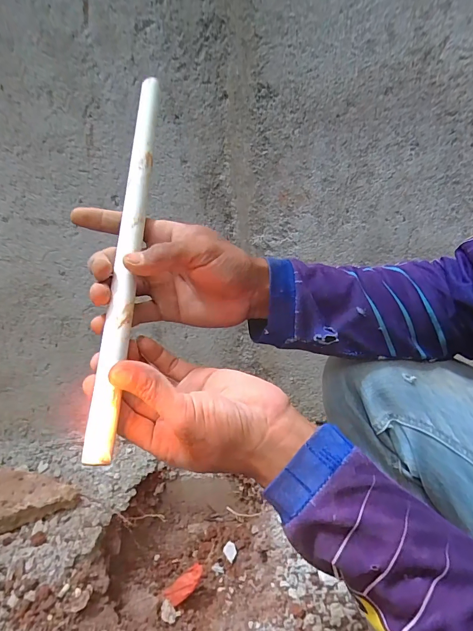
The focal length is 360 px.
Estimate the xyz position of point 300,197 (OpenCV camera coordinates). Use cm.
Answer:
(12.6, -23.4, 70.3)

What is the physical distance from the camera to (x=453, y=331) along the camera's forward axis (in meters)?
0.35

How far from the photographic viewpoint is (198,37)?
60.4cm

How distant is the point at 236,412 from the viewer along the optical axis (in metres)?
0.24

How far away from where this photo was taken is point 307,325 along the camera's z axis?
33.7 cm

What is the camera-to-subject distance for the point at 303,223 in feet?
2.35

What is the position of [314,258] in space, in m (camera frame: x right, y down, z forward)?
(0.163, -0.118, 0.737)

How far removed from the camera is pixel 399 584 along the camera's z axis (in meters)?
0.21

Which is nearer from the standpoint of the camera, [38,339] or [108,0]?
[108,0]

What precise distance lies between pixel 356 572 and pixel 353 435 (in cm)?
18.4

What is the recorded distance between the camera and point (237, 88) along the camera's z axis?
0.64 meters

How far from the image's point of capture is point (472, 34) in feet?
2.00

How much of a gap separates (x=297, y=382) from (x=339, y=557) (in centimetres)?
61.2

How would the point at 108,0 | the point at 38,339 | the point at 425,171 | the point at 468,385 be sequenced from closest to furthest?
the point at 468,385
the point at 108,0
the point at 425,171
the point at 38,339

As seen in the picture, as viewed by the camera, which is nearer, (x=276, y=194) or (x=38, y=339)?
(x=276, y=194)

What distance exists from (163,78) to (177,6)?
0.10 meters

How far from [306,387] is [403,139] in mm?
544

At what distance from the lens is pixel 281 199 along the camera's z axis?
70.6 cm

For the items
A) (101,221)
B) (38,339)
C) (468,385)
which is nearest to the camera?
(101,221)

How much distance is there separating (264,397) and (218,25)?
0.65 metres

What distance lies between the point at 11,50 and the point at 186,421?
2.402ft

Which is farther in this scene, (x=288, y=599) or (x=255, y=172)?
(x=255, y=172)

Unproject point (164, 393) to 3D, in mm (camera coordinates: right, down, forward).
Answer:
(-51, 55, 250)
